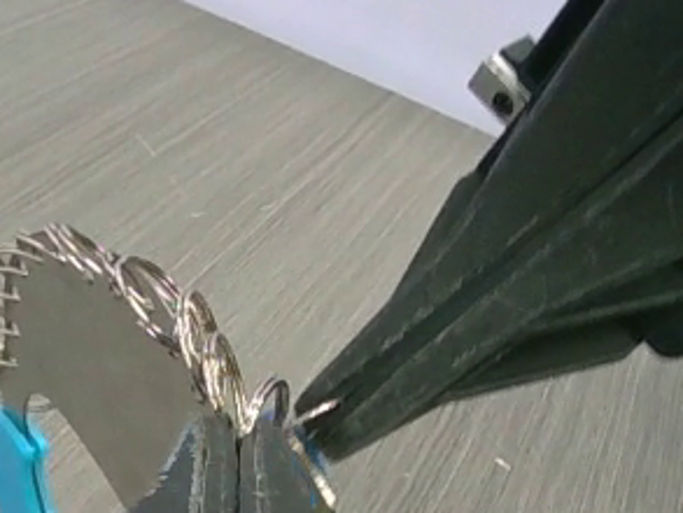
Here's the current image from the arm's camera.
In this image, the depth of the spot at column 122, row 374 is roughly 6.7 inches.
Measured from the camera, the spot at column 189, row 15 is 31.2 inches away.
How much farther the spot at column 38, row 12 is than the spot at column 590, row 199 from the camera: 22.3 inches.
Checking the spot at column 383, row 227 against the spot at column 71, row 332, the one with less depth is the spot at column 71, row 332.
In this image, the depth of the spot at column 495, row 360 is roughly 7.3 inches.
